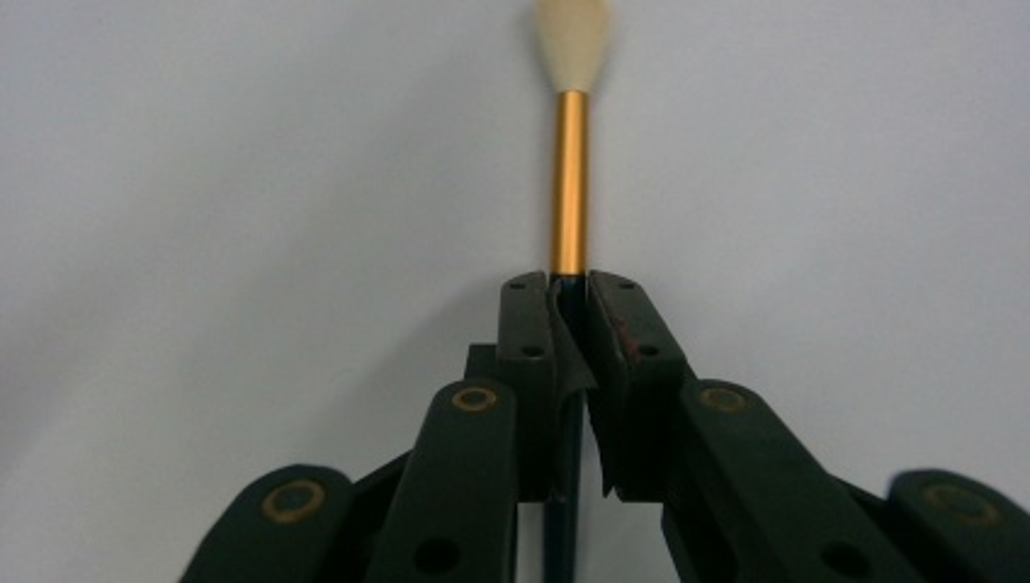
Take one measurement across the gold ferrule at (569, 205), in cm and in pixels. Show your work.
Physical size ≈ 3.4 cm
Edge pixels: (569, 93), (569, 273)
Apparent size = 273 - 93 = 180 px
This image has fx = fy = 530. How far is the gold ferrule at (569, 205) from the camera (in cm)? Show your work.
Depth = focal length · physical size / apparent size = 530 · 3.4 / 180 = 10.0 cm
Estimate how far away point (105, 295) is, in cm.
10.7
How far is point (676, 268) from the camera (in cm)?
10.6
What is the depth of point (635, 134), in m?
0.106
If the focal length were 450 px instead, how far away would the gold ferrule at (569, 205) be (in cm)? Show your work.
Depth = focal length · physical size / apparent size = 450 · 3.4 / 180 = 8.5 cm
